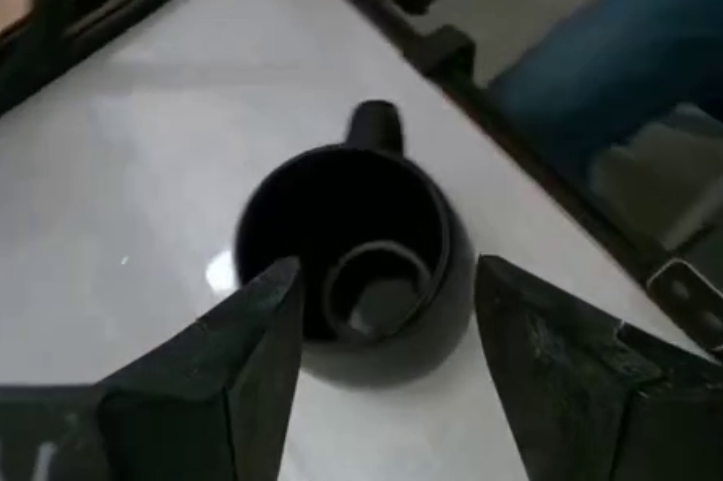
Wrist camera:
how much further does the gripper need to advance to be level with the black mug located at (347, 266)
I need it in mm. -> 170 millimeters
Where does the black mug located at (347, 266) sit laterally compared with the fingertips (mm)? -> left: 8 millimeters
